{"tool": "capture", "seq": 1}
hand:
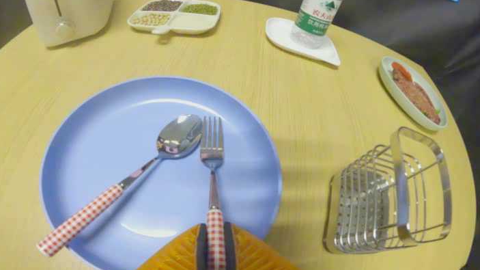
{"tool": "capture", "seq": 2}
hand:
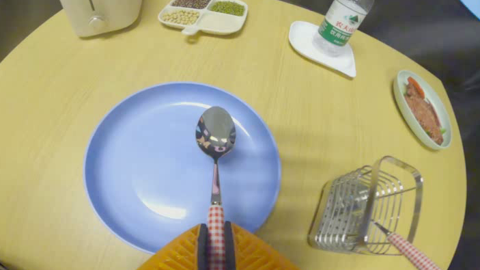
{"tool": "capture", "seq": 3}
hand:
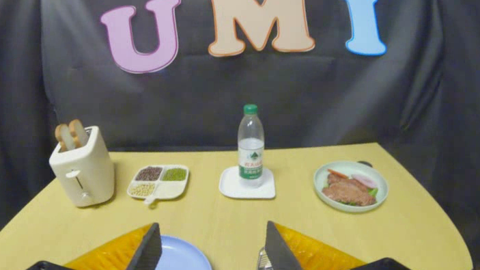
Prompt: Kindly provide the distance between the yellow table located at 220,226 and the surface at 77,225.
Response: 35.0 centimetres.

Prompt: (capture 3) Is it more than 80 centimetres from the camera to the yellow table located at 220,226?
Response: No.

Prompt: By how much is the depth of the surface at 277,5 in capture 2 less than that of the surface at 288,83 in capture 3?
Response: 23.7 centimetres.

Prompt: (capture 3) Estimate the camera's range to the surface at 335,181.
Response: 51.0 centimetres.

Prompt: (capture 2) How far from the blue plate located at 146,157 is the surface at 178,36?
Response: 25.4 centimetres.

